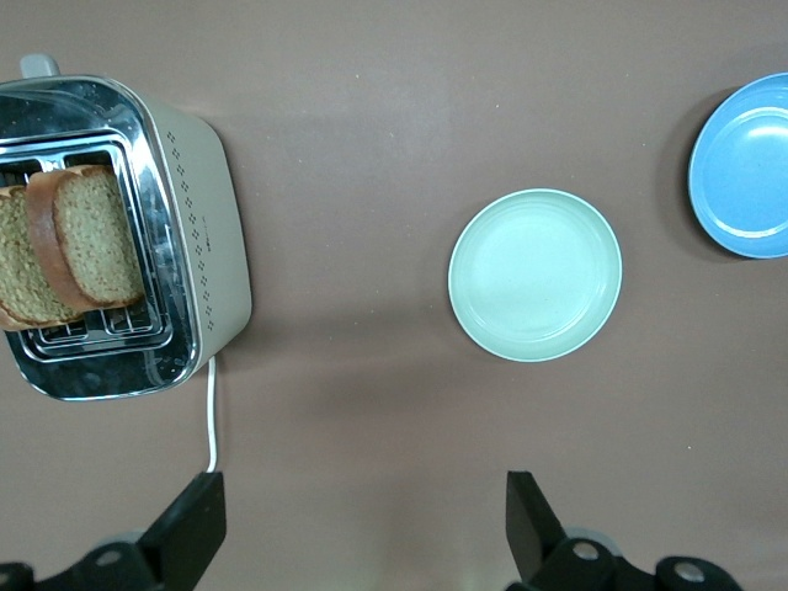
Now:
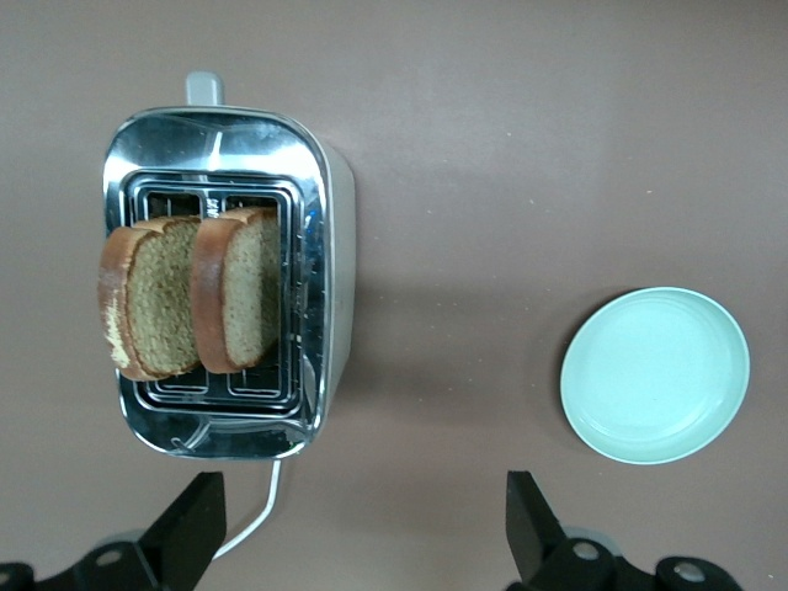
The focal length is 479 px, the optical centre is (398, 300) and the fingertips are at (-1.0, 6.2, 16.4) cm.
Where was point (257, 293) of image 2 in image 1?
[113, 240]
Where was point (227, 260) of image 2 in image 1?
[59, 204]
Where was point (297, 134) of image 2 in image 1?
[111, 90]
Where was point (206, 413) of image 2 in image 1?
[91, 355]
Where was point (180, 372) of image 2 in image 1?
[60, 322]
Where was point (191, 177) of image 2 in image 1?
[29, 145]
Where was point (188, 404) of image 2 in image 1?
[75, 350]
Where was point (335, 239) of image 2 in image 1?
[173, 179]
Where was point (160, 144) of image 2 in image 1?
out of view
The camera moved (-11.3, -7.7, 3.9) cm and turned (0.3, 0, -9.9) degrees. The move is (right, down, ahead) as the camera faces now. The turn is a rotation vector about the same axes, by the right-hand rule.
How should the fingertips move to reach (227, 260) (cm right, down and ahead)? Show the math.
Same point in image 1: (59, 204)
Lens distortion: small
With the camera's turn undone = (59, 204) rotated by (-0.3, 0, 9.9) degrees = (81, 150)
Parallax in x = 81 - 227 = -146 px
Pixels from centre = 81 - 398 = -317 px
Depth = (focal length · move right - pixels from centre · move ahead) / parallax = (479 · (-11.3) - (-317) · 3.9) / (-146) = (-5412.7 - (-1236.3)) / (-146) = -4176.4 / (-146) = 28.6 cm
Right of the camera = (x - centre x) · depth / focal length = (227 - 398) · 28.6 / 479 = -10.2 cm
Down from the camera = (y - centre y) · depth / focal length = (260 - 300) · 28.6 / 479 = -2.4 cm
Offset = (right, down, depth) - fingertips = (-10.2, -2.4, 28.6) - (-1.0, 6.2, 16.4) = (-9.2, -8.6, 12.2) cm
Would closing now pinch that exact spot? no
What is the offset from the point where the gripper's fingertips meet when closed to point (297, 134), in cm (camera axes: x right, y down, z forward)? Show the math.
Same point in image 1: (111, 90)
Lens distortion: small
With the camera's turn undone = (111, 90) rotated by (-0.3, 0, 9.9) degrees = (152, 47)
Parallax in x = 152 - 297 = -145 px
Pixels from centre = 152 - 398 = -246 px
Depth = (focal length · move right - pixels from centre · move ahead) / parallax = (479 · (-11.3) - (-246) · 3.9) / (-145) = (-5412.7 - (-959.4)) / (-145) = -4453.3 / (-145) = 30.7 cm
Right of the camera = (x - centre x) · depth / focal length = (297 - 398) · 30.7 / 479 = -6.5 cm
Down from the camera = (y - centre y) · depth / focal length = (134 - 300) · 30.7 / 479 = -10.6 cm
Offset = (right, down, depth) - fingertips = (-6.5, -10.6, 30.7) - (-1.0, 6.2, 16.4) = (-5.5, -16.8, 14.3) cm
Would closing now pinch that exact spot? no
